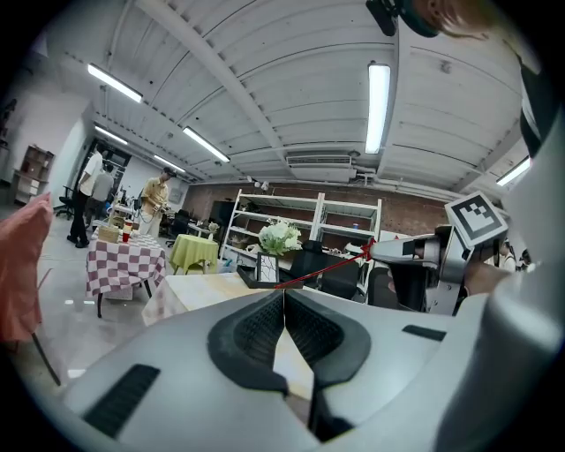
Which one is more in the foreground, the surface at column 174, row 153 or the surface at column 298, row 268?

surface at column 298, row 268

The surface at column 174, row 153 to the surface at column 360, row 242, how far? (in feet) Number only.

18.7

depth of the surface at column 327, row 156
(in feet) Number only.

7.2

What distance is the surface at column 360, row 242 from the camera at? (in feet) Number only.

7.5

In this picture, how far from the camera is the surface at column 316, row 224? (in feet) Number only.

7.1

What's the distance from my viewpoint to the surface at column 353, row 183? (in feet) Number only.

8.3

What depth would a depth sensor at the camera report for the surface at column 261, row 167? (in feet) Number only.

11.3

Estimate how far the surface at column 316, row 224 lies from the surface at column 261, row 167 in the physical scene. (in feet) Number only.

7.6

